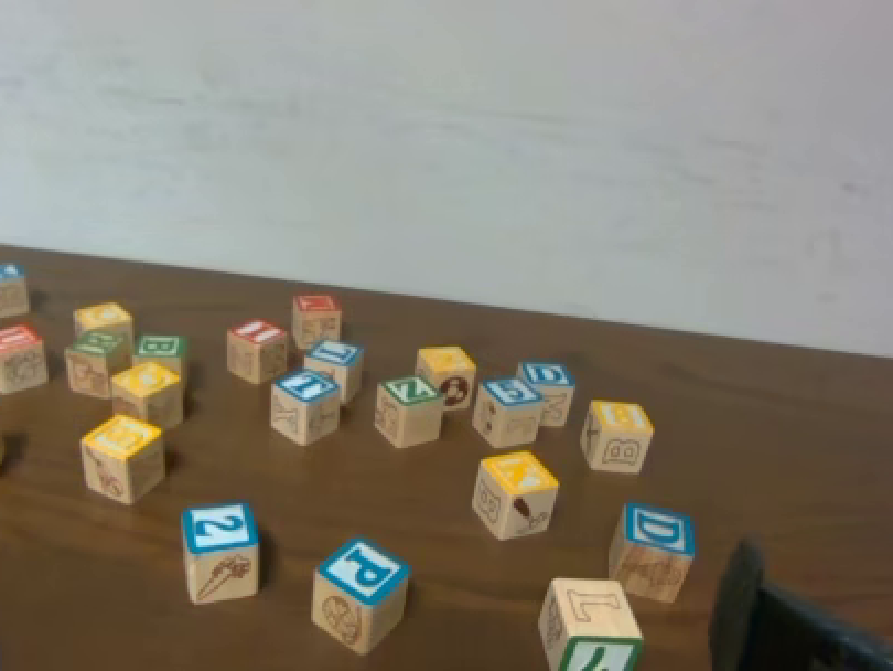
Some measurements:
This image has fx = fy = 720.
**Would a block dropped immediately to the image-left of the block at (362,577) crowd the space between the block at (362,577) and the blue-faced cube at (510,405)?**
no

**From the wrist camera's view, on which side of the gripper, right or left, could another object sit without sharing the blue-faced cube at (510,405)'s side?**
left

